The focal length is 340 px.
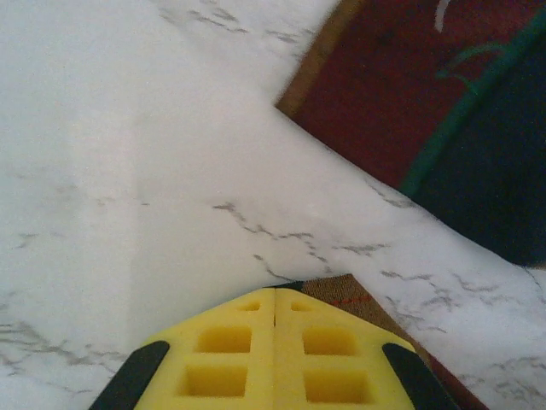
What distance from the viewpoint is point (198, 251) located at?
0.090 meters

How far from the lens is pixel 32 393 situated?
88 mm

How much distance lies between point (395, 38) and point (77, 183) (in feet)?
0.303

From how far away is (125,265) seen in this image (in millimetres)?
88

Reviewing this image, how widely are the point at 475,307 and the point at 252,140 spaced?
8.5cm

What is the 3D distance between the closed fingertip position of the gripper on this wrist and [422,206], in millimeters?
52

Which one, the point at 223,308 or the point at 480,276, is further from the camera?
the point at 480,276

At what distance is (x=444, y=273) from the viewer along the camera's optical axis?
0.328ft

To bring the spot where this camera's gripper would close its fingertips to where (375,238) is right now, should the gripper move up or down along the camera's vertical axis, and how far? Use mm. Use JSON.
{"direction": "up", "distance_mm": 20}

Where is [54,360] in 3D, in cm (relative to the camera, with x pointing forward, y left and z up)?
(8.8, 5.8, -4.2)

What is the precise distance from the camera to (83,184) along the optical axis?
8.5 centimetres

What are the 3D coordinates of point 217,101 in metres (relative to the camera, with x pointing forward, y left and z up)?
(0.087, 0.014, 0.027)

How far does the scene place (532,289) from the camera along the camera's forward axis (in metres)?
0.104

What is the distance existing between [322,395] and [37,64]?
9.8 centimetres

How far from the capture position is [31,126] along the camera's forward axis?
0.082 meters

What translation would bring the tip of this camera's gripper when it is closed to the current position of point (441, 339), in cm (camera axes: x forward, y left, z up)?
(0.7, -5.1, -1.2)

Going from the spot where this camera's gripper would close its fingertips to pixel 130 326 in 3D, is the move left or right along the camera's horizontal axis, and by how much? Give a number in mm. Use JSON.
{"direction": "left", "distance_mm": 39}

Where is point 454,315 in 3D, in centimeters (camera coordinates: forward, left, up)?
(10.2, -5.6, -3.4)

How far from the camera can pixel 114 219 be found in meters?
0.086

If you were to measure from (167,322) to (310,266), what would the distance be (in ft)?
0.138

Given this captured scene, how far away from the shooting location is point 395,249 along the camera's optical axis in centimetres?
9.7

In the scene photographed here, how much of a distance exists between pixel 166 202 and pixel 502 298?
0.105 meters

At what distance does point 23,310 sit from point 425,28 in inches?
5.15
